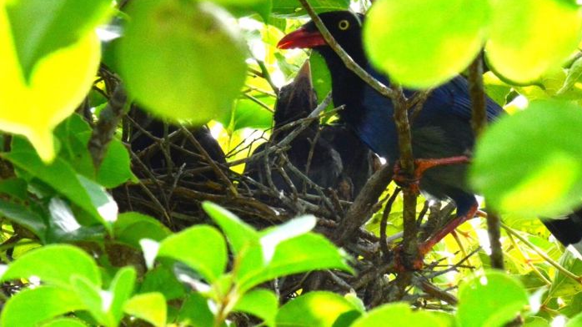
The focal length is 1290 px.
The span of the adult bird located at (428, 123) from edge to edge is 0.108 meters.
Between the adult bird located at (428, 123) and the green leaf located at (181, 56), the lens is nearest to the green leaf.
